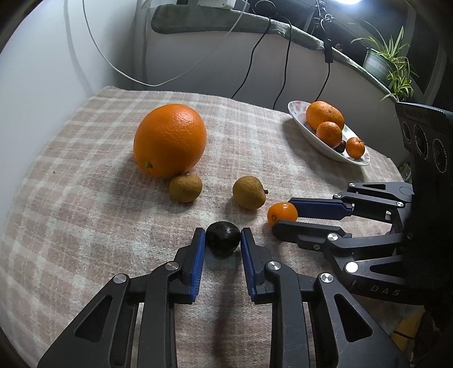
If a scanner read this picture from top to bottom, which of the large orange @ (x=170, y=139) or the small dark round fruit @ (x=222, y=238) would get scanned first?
the large orange

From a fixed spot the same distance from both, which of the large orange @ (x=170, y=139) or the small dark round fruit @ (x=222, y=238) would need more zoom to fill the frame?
the small dark round fruit

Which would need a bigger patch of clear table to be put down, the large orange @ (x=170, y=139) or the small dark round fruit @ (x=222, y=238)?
the large orange

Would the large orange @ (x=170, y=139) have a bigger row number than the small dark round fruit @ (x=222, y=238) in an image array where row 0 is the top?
no

